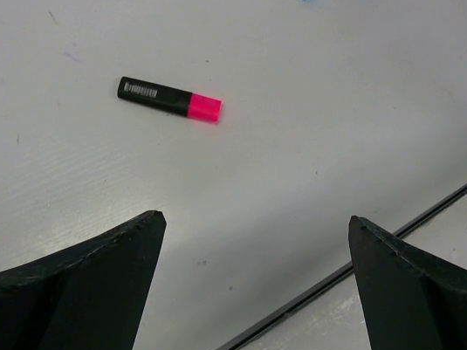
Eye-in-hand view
Q1. What's the grasp width for the pink-and-black highlighter at pixel (177, 101)? Reply in plain English.
A1. The pink-and-black highlighter at pixel (177, 101): about 2.5 centimetres.

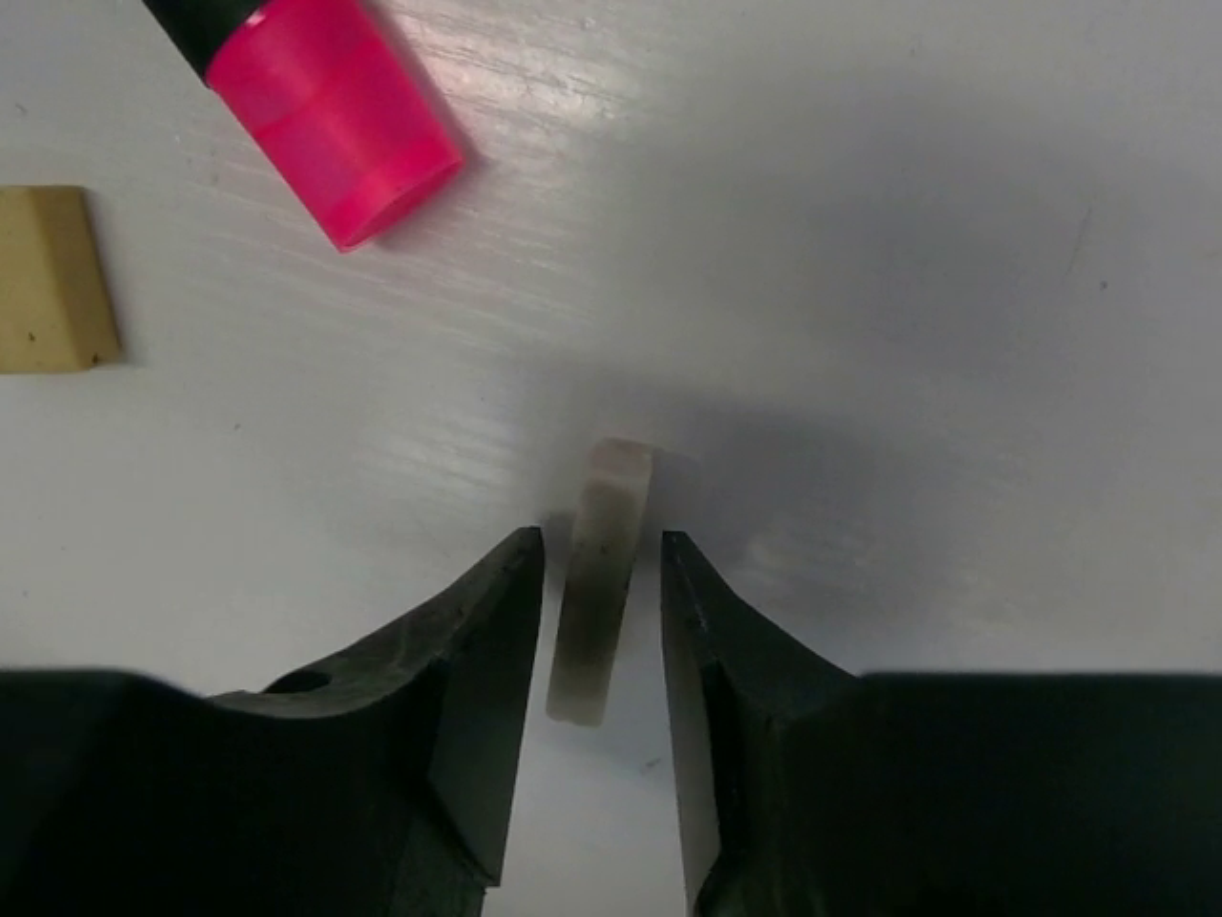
Q2. What's the grasp width for the off-white eraser at pixel (608, 520)? Reply in plain English.
A2. The off-white eraser at pixel (608, 520): about 1.1 centimetres.

